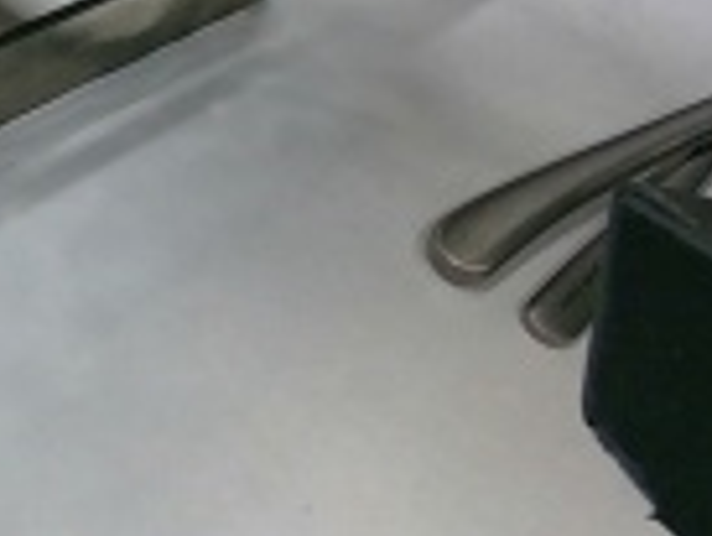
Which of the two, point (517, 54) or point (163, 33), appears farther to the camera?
point (517, 54)

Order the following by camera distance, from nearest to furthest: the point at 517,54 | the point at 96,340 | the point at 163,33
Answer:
1. the point at 96,340
2. the point at 163,33
3. the point at 517,54

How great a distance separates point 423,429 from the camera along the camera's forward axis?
9.76 inches

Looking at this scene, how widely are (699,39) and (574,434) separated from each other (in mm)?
166

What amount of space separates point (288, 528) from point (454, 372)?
5.7cm

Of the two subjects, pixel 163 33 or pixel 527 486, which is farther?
pixel 163 33

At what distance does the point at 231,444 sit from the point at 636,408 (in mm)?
139

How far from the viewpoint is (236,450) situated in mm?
229

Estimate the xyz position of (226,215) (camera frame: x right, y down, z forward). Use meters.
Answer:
(-0.031, -0.012, 0.266)

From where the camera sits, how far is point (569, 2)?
1.200 ft

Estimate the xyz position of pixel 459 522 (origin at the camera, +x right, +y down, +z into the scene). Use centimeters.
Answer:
(1.8, 4.9, 23.7)

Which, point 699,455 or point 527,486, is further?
point 527,486

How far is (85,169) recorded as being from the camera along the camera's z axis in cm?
26.0

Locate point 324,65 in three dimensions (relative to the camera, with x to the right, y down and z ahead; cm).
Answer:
(-0.9, -5.6, 31.2)

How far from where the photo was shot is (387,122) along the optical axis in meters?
0.304

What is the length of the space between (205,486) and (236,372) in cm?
2.8

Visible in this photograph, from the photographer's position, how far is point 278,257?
0.263 metres

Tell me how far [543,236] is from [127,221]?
0.104 m

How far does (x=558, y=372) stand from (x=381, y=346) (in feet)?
0.133

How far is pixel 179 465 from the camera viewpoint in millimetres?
222

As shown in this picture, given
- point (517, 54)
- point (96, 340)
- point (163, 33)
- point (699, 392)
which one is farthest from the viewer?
point (517, 54)

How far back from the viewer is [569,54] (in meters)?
0.349

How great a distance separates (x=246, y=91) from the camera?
0.295 m
